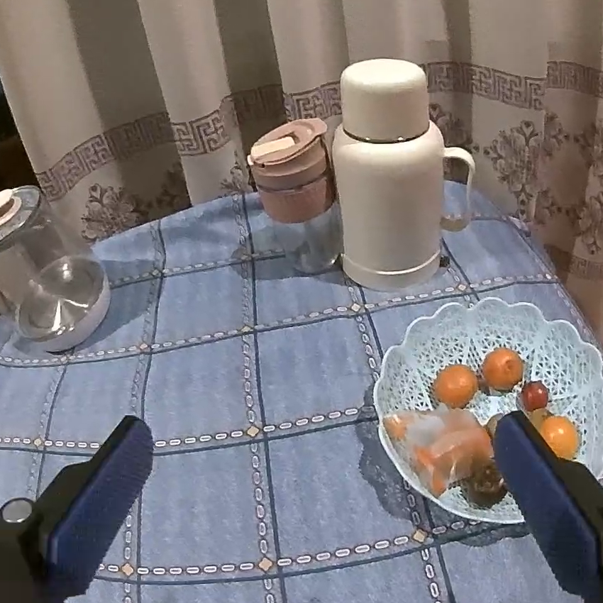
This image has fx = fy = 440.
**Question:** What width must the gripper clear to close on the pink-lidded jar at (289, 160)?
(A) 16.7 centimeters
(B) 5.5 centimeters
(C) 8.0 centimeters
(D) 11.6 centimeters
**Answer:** C

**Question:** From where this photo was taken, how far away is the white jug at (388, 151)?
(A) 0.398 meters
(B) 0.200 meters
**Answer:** A

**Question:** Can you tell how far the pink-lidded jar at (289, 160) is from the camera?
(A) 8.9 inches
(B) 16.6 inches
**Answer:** B

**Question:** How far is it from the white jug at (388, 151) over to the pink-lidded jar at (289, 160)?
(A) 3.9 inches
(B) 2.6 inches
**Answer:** A

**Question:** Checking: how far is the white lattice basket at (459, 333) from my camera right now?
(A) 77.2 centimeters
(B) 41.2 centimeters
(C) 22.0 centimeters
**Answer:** B

